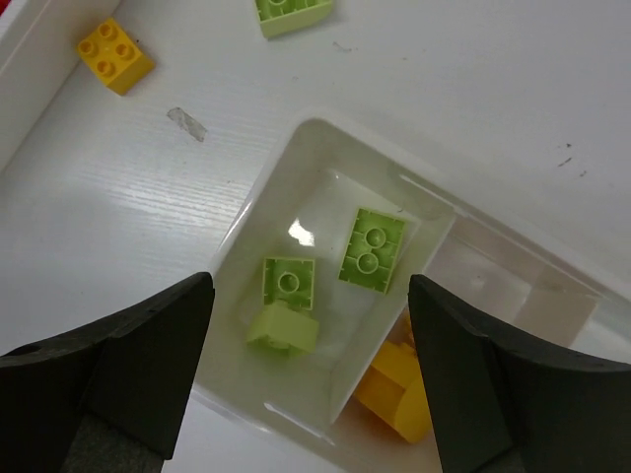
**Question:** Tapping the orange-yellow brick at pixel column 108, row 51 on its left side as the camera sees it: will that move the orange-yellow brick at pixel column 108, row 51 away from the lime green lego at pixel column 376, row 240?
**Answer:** no

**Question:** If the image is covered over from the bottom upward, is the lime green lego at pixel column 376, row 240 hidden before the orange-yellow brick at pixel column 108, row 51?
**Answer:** yes

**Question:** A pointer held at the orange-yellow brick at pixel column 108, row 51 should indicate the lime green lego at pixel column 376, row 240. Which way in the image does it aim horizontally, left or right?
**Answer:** right

